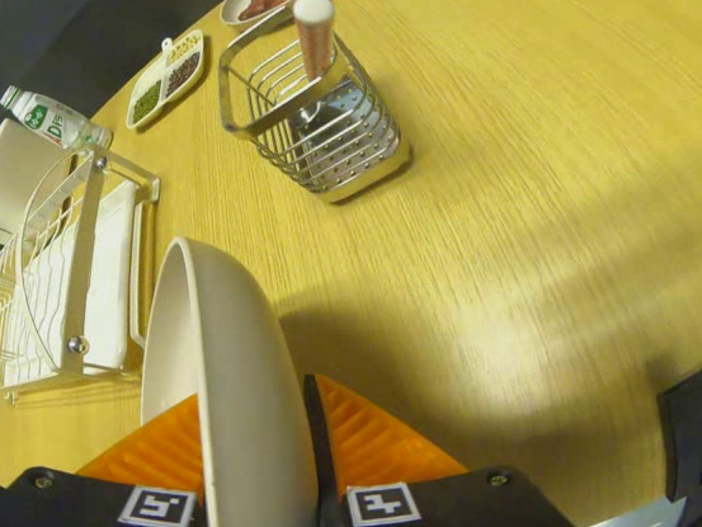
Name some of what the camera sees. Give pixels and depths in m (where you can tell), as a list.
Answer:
- metal wire basket (320, 113)
- white plate (229, 380): 0.096 m
- white wire dish rack (52, 278)
- small divided tray (166, 76): 0.492 m
- wooden table (573, 163): 0.210 m
- plastic bottle (52, 120): 0.456 m

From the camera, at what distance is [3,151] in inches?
18.12

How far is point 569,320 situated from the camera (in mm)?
186

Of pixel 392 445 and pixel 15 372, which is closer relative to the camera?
pixel 392 445

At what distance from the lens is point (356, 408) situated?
12.2 cm

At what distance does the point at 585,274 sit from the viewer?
189mm

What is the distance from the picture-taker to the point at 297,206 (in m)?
0.304

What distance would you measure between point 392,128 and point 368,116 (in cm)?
1.7

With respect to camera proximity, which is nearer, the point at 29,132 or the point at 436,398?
the point at 436,398

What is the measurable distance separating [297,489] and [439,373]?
13.9 centimetres

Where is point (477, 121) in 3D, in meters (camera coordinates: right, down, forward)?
(0.087, -0.104, 0.252)

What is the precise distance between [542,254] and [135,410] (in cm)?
34.6

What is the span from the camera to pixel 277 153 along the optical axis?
0.237m

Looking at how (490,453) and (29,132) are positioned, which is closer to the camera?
(490,453)

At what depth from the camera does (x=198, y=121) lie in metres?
0.436

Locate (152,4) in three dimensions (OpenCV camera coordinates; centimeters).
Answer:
(-34.3, -53.9, 55.1)

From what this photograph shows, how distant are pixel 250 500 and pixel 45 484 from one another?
0.150 ft

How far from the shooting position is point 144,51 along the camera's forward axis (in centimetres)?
63.1
